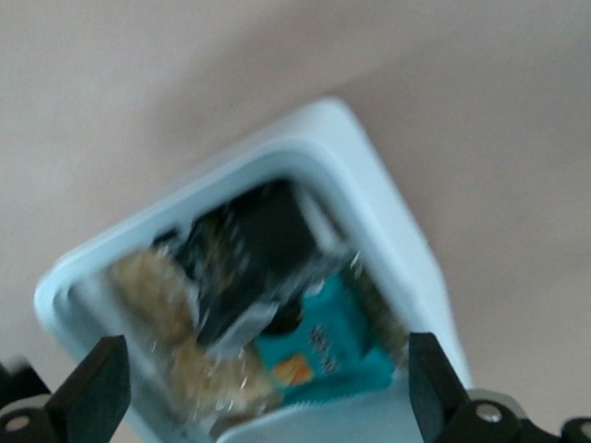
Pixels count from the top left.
For the teal packet at x=331, y=357, the width is 5.2 centimeters.
The camera's distance to the teal packet at x=331, y=357 comes out to 22.3 centimeters.
